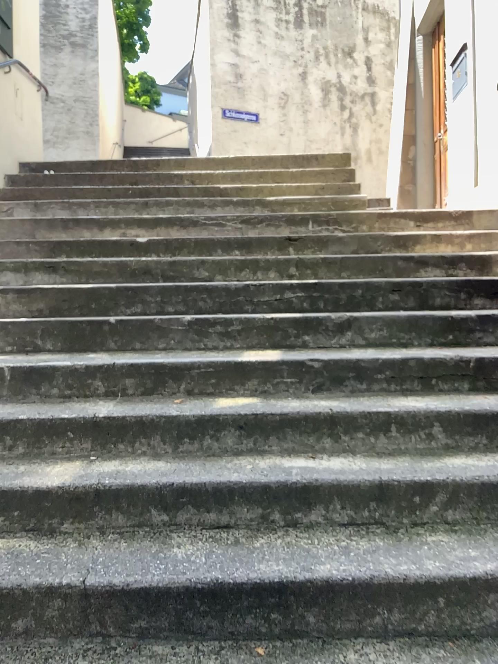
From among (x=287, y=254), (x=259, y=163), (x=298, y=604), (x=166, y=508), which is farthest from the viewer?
(x=259, y=163)

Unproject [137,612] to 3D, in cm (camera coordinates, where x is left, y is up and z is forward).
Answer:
(29, -73, 144)

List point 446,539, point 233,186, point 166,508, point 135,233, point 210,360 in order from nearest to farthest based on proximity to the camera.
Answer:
point 446,539, point 166,508, point 210,360, point 135,233, point 233,186

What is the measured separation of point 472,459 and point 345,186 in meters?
3.06

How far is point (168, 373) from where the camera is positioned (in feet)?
7.90

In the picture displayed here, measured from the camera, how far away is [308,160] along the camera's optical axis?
4812mm

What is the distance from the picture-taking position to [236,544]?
1.61 m

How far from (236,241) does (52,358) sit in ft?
4.83

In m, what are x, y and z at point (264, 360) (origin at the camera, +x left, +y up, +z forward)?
(-0.06, -0.14, 2.48)

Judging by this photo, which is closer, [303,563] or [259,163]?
[303,563]

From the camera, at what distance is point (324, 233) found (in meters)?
3.60

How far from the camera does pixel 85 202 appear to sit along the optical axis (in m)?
4.18

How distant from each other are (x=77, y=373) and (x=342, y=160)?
3271 mm

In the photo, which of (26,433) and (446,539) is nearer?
(446,539)

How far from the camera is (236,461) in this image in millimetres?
1912

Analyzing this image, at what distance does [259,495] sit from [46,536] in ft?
2.14

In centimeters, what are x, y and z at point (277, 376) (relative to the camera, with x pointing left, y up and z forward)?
(-12, -20, 238)

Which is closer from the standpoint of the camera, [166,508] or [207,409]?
[166,508]

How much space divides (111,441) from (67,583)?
2.15 ft

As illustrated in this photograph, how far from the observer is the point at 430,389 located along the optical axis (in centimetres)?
227

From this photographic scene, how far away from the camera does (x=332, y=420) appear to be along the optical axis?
82.2 inches

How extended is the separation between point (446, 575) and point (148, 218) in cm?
307

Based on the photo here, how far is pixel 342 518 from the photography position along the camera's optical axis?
5.64ft
